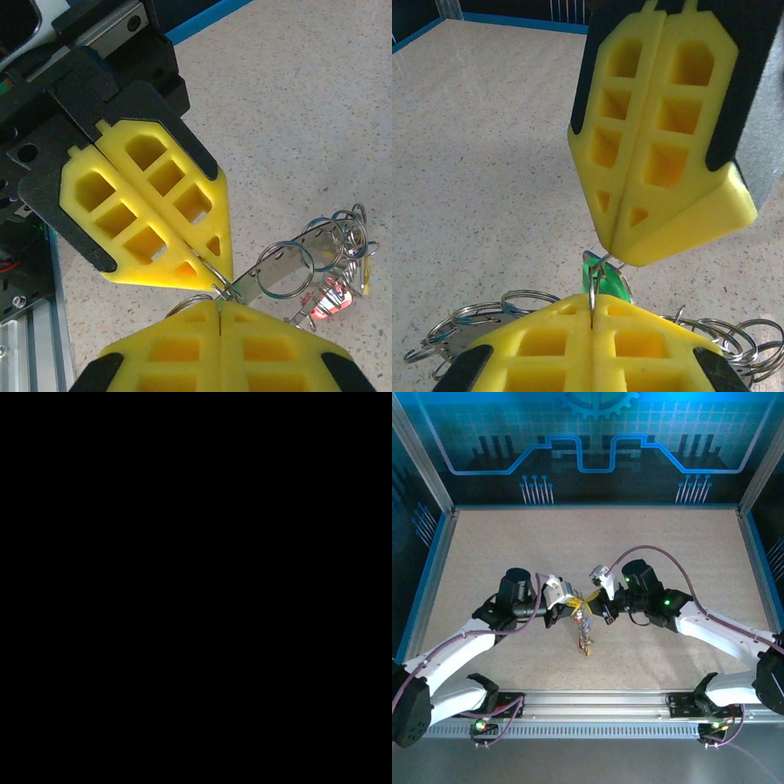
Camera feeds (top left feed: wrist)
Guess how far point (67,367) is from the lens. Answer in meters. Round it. 0.31 meters.
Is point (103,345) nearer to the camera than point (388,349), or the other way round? Point (388,349).
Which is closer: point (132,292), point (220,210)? Point (220,210).
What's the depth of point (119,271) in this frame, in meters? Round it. 0.10 meters.
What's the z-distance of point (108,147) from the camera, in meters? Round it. 0.10 meters.
